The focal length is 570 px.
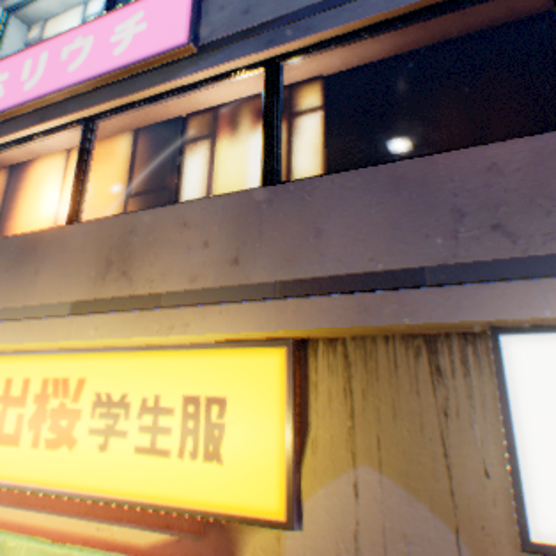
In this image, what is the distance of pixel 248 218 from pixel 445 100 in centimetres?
225

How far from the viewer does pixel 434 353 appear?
470 cm

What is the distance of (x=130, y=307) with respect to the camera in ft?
19.0

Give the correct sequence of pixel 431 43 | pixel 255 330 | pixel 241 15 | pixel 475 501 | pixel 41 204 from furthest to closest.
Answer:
1. pixel 41 204
2. pixel 241 15
3. pixel 431 43
4. pixel 255 330
5. pixel 475 501

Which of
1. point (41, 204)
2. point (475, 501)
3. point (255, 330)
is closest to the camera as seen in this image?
point (475, 501)

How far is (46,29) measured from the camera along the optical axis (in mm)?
9124

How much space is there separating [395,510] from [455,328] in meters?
1.38

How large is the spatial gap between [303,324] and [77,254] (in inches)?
117

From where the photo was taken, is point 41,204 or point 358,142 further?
point 41,204

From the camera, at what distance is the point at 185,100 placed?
6.78 metres

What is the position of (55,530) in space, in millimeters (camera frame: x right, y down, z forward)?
(-2212, 2419, 5866)

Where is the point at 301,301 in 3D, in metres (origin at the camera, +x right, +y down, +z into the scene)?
(0.18, 0.17, 4.97)

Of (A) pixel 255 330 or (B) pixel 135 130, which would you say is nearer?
(A) pixel 255 330

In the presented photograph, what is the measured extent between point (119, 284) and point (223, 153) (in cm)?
196

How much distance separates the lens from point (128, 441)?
5.55m

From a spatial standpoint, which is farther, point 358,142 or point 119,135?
point 119,135

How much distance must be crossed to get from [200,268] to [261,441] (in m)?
1.62

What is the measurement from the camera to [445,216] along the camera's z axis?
15.1ft

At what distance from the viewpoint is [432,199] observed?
4.68 metres

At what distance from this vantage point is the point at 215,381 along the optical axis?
5.30 meters

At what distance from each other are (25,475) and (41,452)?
285 mm

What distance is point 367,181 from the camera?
4.97 meters

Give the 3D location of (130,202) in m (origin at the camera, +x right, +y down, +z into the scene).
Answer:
(-1.91, -0.98, 7.05)
